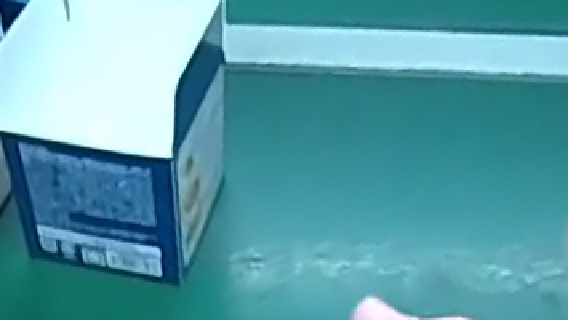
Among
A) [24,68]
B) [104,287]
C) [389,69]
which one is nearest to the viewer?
[24,68]

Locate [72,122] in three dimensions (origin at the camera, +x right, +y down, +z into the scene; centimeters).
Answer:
(-9.3, -1.7, 44.3)

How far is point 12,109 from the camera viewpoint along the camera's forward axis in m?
0.442

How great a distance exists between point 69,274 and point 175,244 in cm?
6.3

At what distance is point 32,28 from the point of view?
442 millimetres

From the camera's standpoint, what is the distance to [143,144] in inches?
17.44

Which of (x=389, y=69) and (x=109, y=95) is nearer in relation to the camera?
(x=109, y=95)

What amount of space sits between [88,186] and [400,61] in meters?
0.240

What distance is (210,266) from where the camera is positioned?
21.55 inches

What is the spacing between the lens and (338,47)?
62.7 cm

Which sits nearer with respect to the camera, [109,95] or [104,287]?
[109,95]

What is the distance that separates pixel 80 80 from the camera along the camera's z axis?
1.458 ft

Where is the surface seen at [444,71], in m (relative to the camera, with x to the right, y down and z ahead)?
(0.101, -0.056, 0.619)

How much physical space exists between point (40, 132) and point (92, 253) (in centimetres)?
8.2

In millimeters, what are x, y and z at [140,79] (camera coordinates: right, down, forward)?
(-65, -37, 448)

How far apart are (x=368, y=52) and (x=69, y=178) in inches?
9.35

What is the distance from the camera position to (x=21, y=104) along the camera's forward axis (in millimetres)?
442

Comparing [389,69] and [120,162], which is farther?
[389,69]

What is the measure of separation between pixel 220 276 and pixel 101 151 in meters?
0.152

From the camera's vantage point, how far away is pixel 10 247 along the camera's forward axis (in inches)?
19.98

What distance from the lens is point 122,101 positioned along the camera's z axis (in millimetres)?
446

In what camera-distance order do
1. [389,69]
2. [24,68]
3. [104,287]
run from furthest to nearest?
[389,69], [104,287], [24,68]
